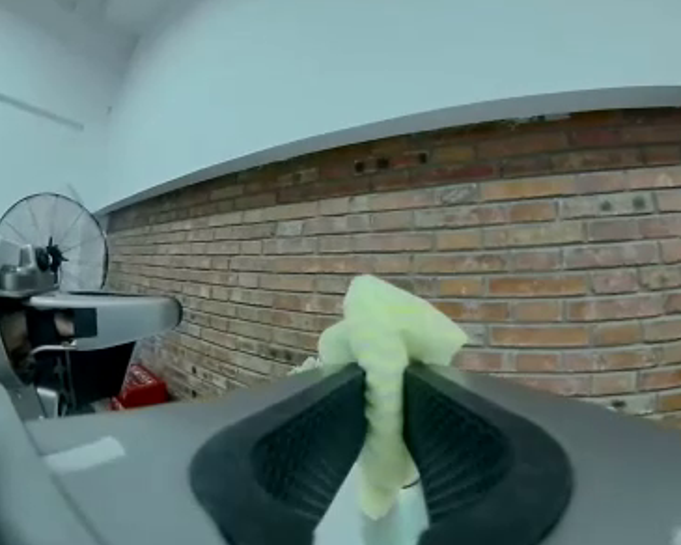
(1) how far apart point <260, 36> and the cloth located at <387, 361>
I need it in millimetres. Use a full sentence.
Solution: The cloth located at <387, 361> lies at a distance from point <260, 36> of about 1303 mm.
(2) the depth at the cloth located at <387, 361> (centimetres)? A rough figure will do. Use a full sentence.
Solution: From the viewpoint of this photo, the cloth located at <387, 361> is 10 cm away.
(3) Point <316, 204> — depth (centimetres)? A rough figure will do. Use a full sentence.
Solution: Measured from the camera, point <316, 204> is 90 cm away.
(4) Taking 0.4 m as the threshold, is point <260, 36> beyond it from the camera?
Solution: yes
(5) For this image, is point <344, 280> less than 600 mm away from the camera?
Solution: no
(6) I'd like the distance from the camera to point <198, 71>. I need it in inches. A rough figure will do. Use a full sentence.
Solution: Seen from the camera, point <198, 71> lies at a depth of 44 in.
